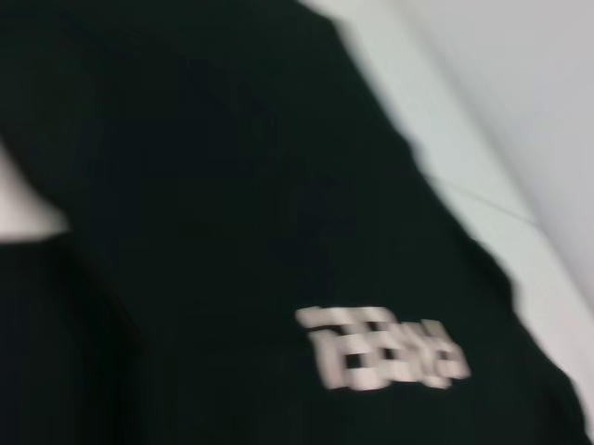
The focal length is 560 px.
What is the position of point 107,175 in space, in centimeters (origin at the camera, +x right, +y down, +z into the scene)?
(-8.4, -2.3, 26.2)

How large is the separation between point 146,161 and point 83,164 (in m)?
0.038

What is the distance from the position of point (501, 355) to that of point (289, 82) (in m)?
0.295

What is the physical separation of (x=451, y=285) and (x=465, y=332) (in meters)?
0.047

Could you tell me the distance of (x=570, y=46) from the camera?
98.5 cm

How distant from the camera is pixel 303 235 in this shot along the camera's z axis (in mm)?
358

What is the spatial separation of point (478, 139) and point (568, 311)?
11.22 inches

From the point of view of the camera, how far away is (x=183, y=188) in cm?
29.6

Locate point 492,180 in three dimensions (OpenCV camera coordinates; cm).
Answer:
(28.4, -6.4, 80.0)

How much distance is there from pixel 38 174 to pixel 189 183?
0.276 ft

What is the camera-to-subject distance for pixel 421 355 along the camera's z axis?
0.387 m

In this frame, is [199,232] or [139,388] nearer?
[139,388]

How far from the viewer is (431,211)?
1.821 feet

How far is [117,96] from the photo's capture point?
29.7 cm

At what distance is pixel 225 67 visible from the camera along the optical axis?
40.3 cm

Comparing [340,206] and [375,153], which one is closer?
[340,206]

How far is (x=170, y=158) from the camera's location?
0.301 metres

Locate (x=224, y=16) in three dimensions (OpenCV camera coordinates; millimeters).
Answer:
(-52, -164, 445)

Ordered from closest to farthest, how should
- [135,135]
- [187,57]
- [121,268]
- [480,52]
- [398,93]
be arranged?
[121,268] < [135,135] < [187,57] < [398,93] < [480,52]

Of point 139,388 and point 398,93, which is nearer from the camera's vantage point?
point 139,388

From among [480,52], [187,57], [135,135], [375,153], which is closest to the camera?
[135,135]

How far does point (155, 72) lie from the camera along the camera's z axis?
33.4cm

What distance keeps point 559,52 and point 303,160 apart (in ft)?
2.576
